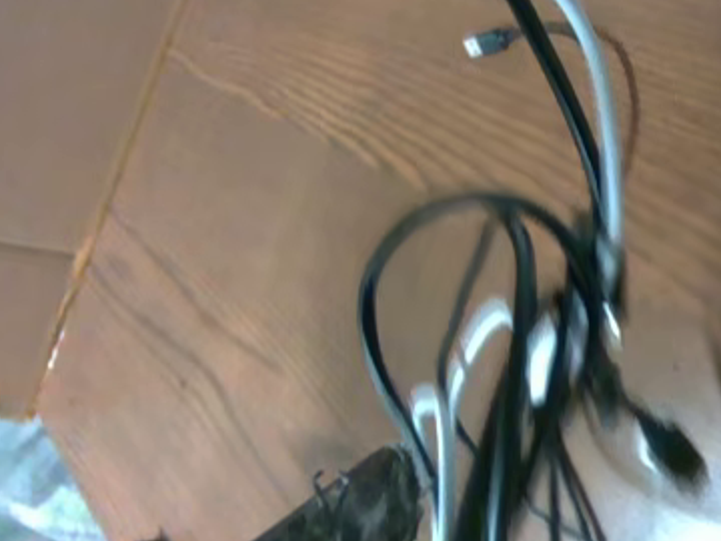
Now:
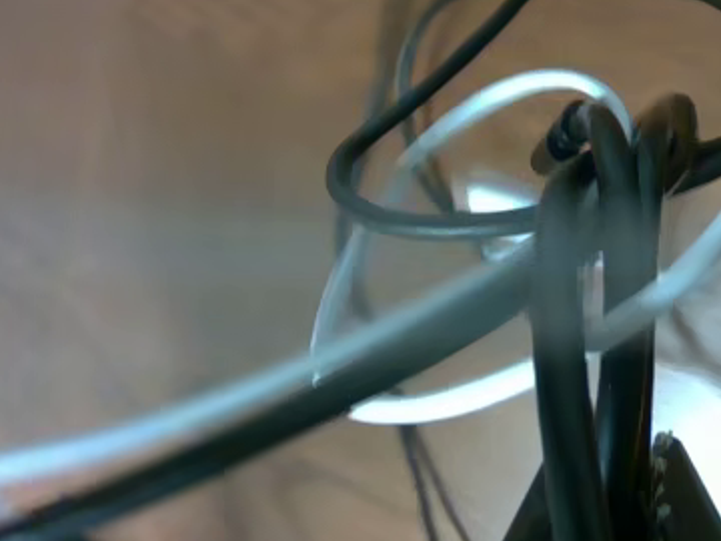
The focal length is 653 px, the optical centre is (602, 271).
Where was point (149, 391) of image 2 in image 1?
[268, 443]
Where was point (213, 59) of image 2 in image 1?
[381, 191]
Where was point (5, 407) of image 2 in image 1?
[130, 449]
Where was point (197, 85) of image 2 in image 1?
[364, 208]
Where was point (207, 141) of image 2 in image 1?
[363, 250]
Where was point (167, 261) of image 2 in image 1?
[309, 338]
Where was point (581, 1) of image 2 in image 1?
[664, 184]
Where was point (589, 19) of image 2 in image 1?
[668, 197]
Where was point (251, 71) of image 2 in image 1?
[410, 203]
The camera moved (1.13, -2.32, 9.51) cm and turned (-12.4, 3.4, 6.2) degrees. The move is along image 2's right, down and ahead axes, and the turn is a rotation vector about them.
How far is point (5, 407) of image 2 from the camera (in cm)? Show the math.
Same point in image 1: (130, 449)
Lens distortion: too large to triangulate
Depth ~ 53.7 cm
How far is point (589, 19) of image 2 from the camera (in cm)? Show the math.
Same point in image 1: (668, 197)
Lens distortion: small
Without the rotation = (668, 197) rotated by (12.4, -3.4, -6.2) degrees = (615, 44)
Disparity in x = 615 - 589 = 26 px
Pixels from centre = 615 - 602 = 13 px
Depth = (focal length * move right - pixels from centre * move ahead) / disparity = (653 * 1.13 - 13 * 9.51) / 26 = (737.89 - 123.63) / 26 = 614.26 / 26 = 23.6 cm
